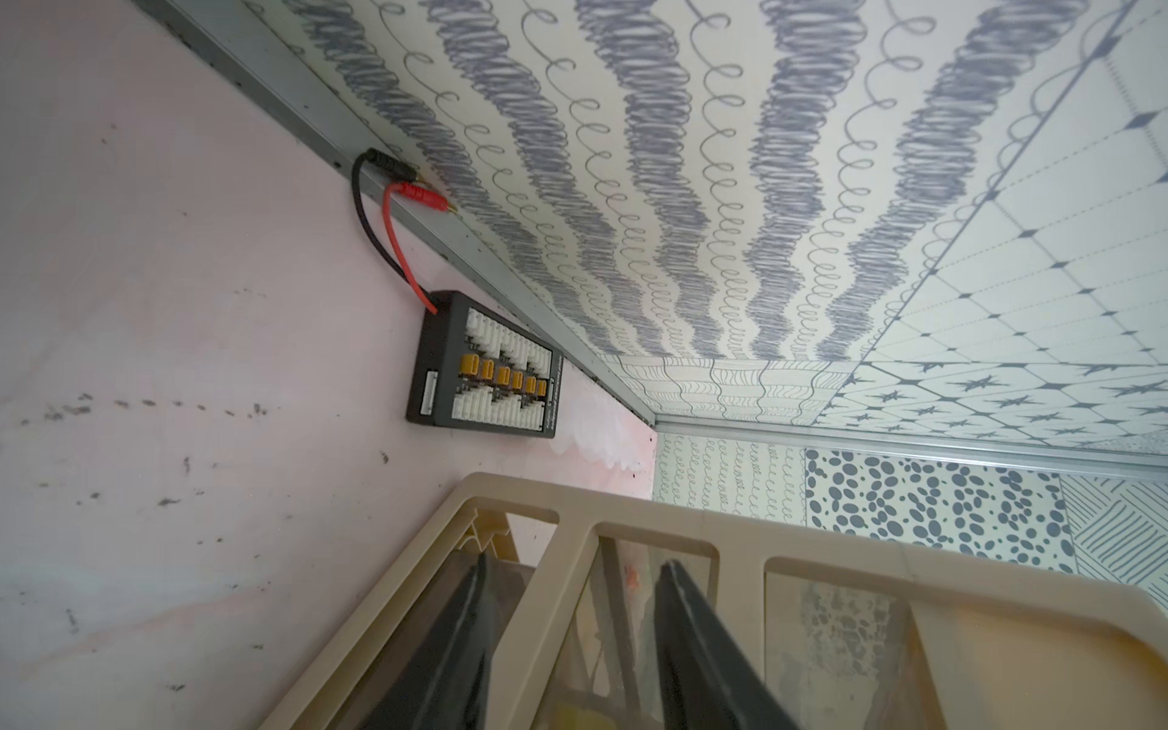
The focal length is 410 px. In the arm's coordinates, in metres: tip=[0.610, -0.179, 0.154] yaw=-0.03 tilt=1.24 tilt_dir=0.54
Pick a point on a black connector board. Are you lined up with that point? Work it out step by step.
Black connector board: at (483, 368)
Where the gripper would land, going straight down: (240, 521)
Offset right in the picture ~ 0.108 m
Offset up in the picture ~ 0.053 m
Picture right, in the arm's axes = (cos(yaw), sin(yaw)) = (cos(-0.03), sin(-0.03)) = (1.000, -0.030)
Picture up, in the arm's axes = (-sin(yaw), cos(yaw)) = (0.030, 1.000)
Move = offset right * picture right + offset up * picture up = 0.108 * (1.000, -0.030) + 0.053 * (0.030, 1.000) = (0.110, 0.050) m
New position = tip + move = (0.610, -0.179) + (0.110, 0.050) = (0.720, -0.129) m
Distance to move = sqrt(0.110**2 + 0.050**2) = 0.121 m
Lined up (within 0.02 m)? 0.121 >= 0.02, so no
